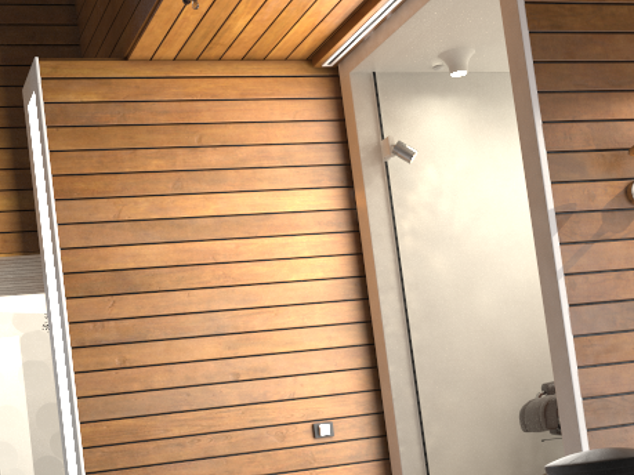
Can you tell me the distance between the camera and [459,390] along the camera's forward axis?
701 cm

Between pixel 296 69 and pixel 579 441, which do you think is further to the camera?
pixel 296 69

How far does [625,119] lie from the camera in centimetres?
551

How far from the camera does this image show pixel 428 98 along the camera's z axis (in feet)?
24.1

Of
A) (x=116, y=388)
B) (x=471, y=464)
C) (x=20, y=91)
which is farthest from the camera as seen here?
(x=20, y=91)

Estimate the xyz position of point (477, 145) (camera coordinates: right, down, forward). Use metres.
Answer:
(0.96, -0.54, 7.39)

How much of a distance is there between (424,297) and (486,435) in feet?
2.89

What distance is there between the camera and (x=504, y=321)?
7210 mm

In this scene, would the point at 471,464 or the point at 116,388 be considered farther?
the point at 471,464

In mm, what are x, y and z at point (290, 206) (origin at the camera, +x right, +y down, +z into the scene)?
(-151, -175, 7086)

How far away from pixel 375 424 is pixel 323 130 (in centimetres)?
175

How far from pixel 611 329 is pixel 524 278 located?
2.07m

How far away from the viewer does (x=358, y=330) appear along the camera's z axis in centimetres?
707

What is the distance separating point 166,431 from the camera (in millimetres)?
6558

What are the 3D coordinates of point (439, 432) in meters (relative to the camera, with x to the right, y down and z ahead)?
(0.70, 1.12, 6.92)

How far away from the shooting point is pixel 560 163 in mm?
5333

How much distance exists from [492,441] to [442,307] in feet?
2.72

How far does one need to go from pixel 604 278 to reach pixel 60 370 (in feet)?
10.2

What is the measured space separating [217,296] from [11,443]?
428cm

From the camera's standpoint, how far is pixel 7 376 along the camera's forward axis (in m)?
10.4

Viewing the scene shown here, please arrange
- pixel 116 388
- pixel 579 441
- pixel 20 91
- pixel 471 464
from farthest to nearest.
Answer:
pixel 20 91 → pixel 471 464 → pixel 116 388 → pixel 579 441

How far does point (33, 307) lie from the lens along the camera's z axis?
36.7ft

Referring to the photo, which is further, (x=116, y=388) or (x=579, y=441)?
(x=116, y=388)
